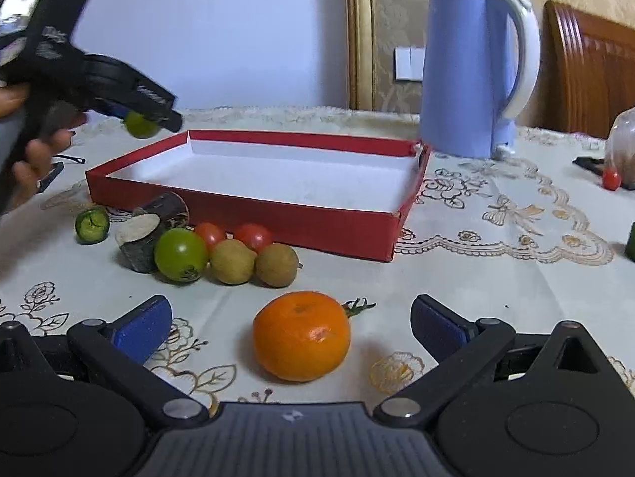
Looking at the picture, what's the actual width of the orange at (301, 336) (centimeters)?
around 4.3 centimeters
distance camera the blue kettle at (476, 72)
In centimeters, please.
around 41.6 centimeters
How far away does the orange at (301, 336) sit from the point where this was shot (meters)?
around 0.146 meters
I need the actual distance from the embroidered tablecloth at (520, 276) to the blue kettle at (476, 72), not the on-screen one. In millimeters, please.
around 313 millimeters
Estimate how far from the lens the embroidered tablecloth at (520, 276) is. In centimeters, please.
around 21.2 centimeters
